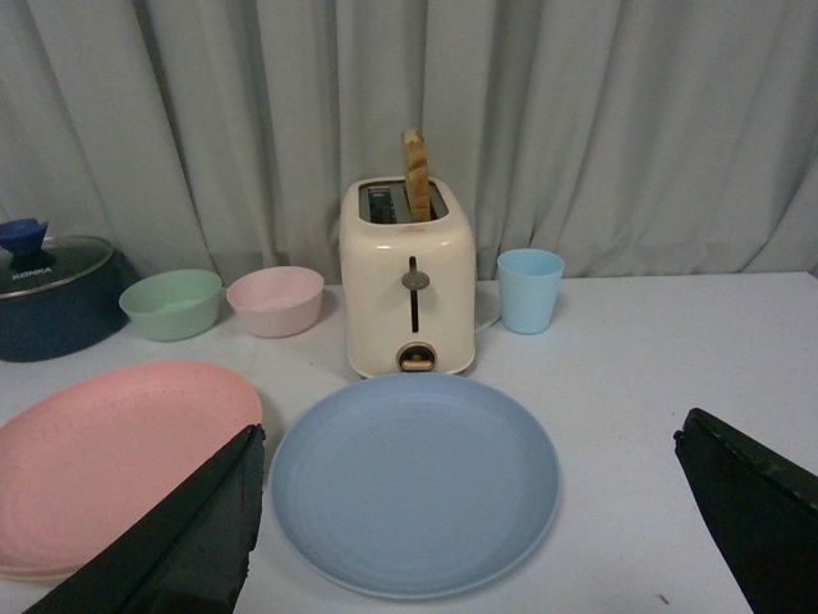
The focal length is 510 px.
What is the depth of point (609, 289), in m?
0.695
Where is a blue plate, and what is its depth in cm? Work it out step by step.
Pixel: (416, 482)
Edges: (270, 486), (557, 486)
Size in pixels = 557 - 270 = 287 px
Actual size ~ 22.0 cm
Depth = focal length * actual size / size in pixels = 510 * 22.0 / 287 = 39.1 cm
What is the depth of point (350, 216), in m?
0.512
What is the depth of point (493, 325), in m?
0.623
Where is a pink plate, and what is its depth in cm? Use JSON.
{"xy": [100, 450], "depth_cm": 45.2}
